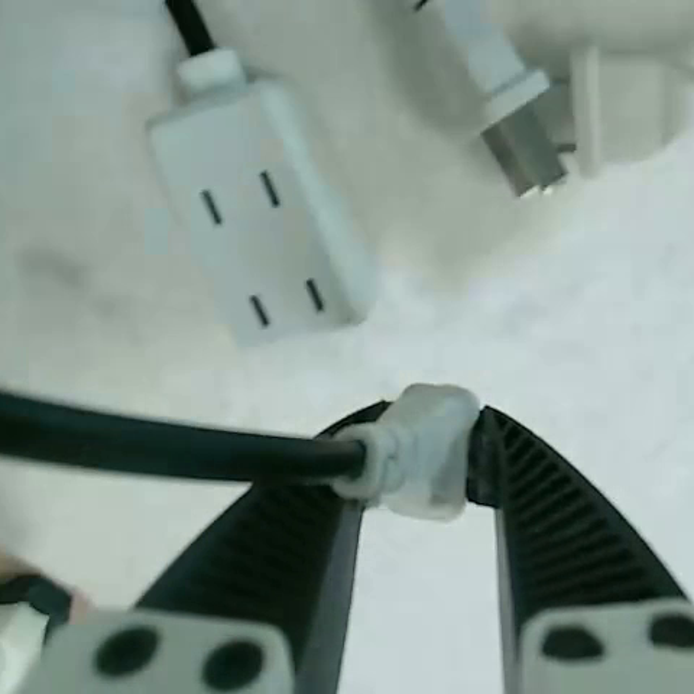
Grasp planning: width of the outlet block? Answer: Close to 2.7 centimeters.
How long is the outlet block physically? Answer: Maybe 5.7 centimeters.
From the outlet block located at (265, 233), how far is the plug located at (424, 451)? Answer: 4.9 centimeters
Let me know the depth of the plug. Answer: Roughly 11.9 centimeters.
